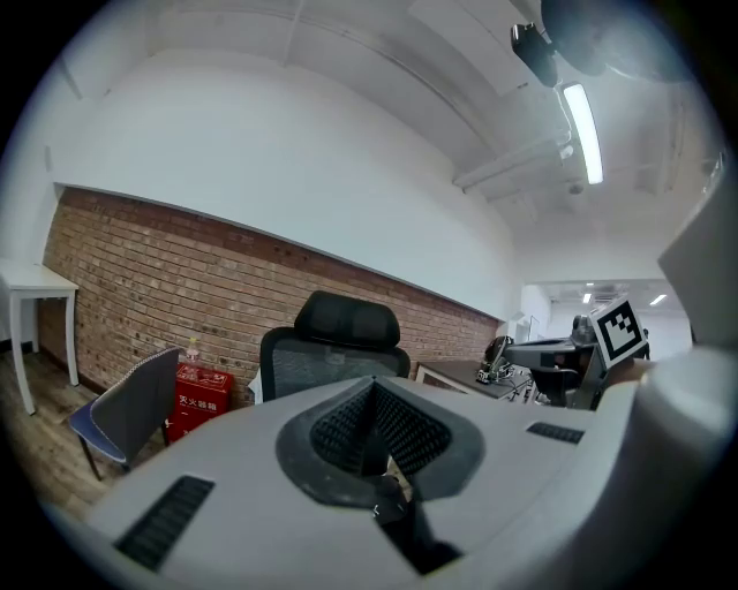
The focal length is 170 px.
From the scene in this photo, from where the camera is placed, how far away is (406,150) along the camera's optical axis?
4.321ft

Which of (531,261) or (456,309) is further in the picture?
(531,261)

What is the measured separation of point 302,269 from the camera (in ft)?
3.500

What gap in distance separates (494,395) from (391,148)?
206.0 centimetres

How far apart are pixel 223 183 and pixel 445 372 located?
2.052 meters

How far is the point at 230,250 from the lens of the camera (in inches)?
33.41

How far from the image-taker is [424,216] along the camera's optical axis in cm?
141.7

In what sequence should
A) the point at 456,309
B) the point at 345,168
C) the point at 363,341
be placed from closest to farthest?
the point at 363,341 → the point at 345,168 → the point at 456,309

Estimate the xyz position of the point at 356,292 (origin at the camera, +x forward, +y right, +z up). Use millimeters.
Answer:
(1254, -99, 13)

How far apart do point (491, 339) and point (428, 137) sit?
2.863 meters

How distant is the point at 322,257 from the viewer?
112.5cm

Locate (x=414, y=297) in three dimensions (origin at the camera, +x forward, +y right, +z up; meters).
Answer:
(1.521, 0.392, -0.035)

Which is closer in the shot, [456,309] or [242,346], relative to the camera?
[242,346]

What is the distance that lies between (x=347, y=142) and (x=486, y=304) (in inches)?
89.41

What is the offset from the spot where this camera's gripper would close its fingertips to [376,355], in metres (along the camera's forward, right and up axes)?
(0.484, 0.013, -0.165)

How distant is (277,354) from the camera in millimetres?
471

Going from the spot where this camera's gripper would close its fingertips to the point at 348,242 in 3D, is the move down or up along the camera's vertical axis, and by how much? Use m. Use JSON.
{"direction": "up", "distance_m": 0.385}

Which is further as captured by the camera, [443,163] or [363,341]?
[443,163]

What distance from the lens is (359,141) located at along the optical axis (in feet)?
3.583

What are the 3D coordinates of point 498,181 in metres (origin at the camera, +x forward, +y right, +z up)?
(1.678, 1.621, 1.428)

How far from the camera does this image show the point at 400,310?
4.758ft

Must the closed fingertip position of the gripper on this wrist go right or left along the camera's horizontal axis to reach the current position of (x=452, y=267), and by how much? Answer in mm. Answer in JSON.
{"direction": "right", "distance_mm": 795}

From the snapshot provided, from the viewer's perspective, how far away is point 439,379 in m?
1.315

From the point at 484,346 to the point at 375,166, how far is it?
265.4 cm

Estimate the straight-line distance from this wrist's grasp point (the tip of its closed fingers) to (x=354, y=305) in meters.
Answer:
0.484

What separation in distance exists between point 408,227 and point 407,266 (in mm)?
322

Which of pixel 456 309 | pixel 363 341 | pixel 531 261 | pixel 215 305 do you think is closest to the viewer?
pixel 363 341
